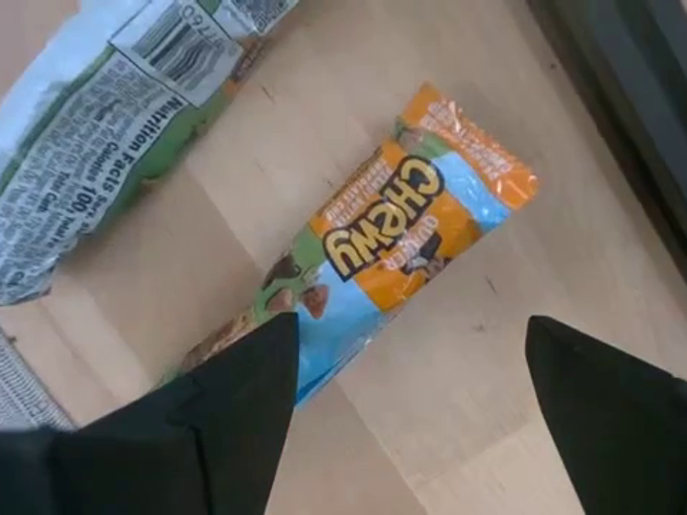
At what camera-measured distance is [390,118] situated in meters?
0.117

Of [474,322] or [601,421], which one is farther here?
[474,322]

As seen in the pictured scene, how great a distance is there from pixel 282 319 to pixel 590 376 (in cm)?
6.0

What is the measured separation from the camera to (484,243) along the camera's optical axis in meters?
0.121

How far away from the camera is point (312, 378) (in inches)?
4.34

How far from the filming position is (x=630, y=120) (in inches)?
3.94

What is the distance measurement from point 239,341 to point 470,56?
88 mm

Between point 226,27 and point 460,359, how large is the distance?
10.2 cm

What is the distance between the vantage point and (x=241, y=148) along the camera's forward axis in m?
0.122

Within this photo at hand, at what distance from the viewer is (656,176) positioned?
0.336ft

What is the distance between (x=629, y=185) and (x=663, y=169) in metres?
0.017

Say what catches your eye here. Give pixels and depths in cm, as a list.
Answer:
- white-backed bar [80,143]: 10.4 cm
- orange bar [402,235]: 10.2 cm

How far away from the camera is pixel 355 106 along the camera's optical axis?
0.386ft

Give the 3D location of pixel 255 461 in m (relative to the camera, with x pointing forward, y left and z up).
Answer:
(0.084, 0.016, -0.037)

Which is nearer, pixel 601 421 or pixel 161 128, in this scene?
pixel 601 421

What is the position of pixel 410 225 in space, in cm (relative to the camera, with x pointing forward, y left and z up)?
(10.2, -1.5, 0.7)

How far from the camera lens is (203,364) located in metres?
0.075

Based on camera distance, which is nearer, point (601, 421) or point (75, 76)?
point (601, 421)
